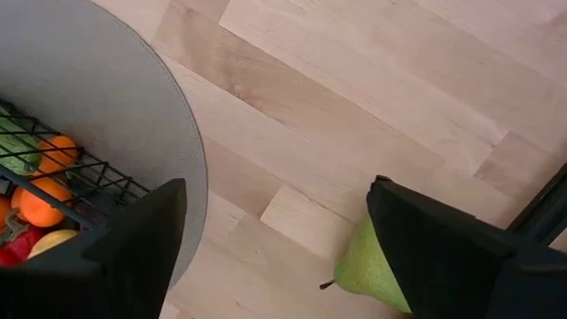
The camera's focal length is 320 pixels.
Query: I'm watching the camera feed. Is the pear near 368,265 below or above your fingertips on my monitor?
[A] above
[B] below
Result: [B]
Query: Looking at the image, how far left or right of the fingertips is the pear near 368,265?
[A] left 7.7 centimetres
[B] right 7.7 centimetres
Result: [B]
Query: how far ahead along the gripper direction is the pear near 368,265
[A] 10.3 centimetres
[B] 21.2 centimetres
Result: [A]
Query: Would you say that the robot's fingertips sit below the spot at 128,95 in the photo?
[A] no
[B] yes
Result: [B]
